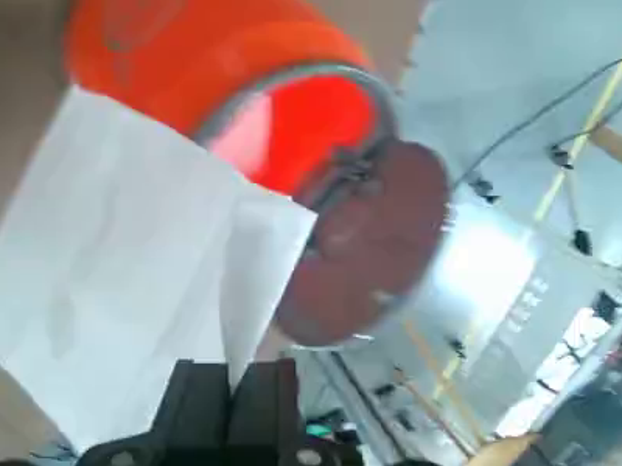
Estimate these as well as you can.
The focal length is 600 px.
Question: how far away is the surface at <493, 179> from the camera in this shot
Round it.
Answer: 248 centimeters

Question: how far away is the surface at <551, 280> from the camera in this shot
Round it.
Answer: 238 centimeters

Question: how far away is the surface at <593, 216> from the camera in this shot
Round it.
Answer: 328 centimeters

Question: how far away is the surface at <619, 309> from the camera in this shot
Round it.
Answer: 210 centimeters

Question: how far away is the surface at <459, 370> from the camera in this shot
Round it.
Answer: 291 centimeters

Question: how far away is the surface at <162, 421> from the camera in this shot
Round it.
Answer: 11 centimeters

